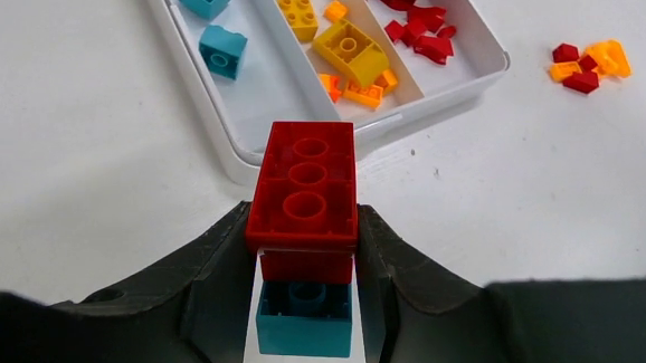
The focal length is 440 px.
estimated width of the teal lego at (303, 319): 0.030 m
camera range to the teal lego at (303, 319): 0.137 m
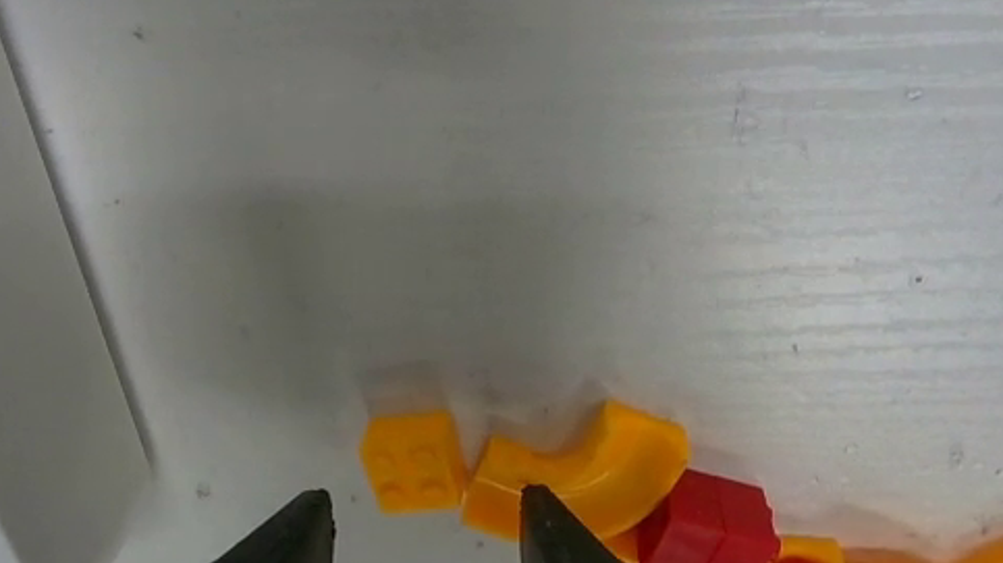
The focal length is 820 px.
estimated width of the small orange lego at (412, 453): 0.018 m
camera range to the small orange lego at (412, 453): 0.153 m
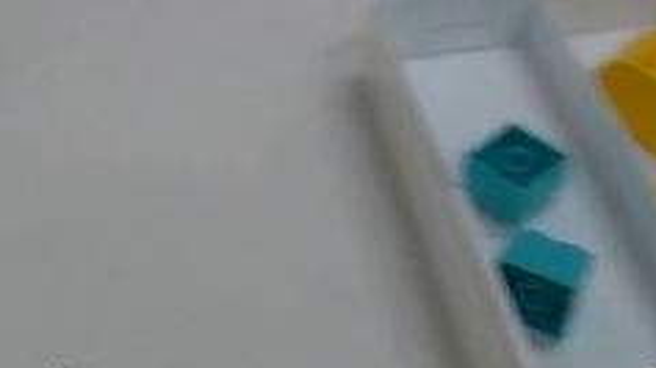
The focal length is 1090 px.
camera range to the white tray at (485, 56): 0.517 m
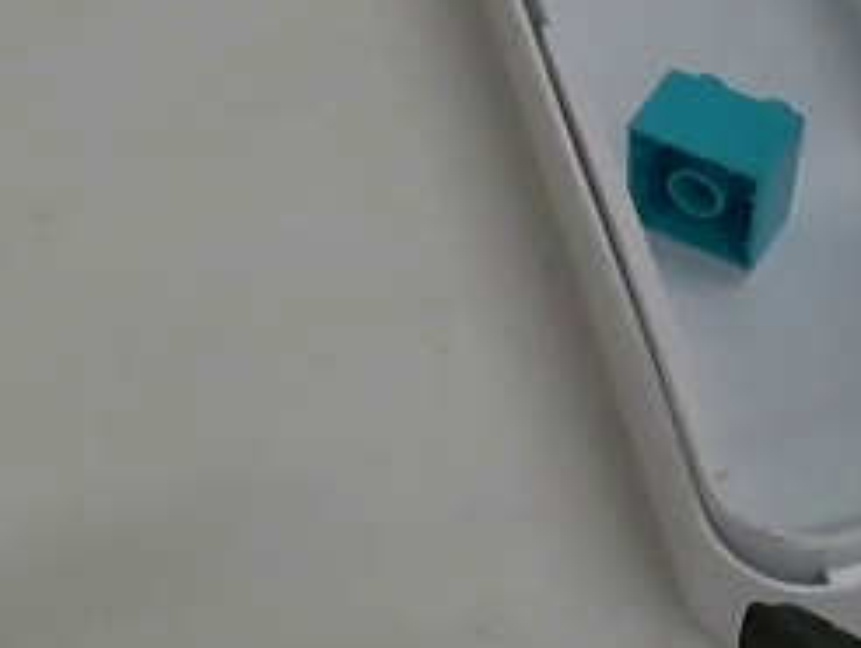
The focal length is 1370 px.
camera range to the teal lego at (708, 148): 0.281 m
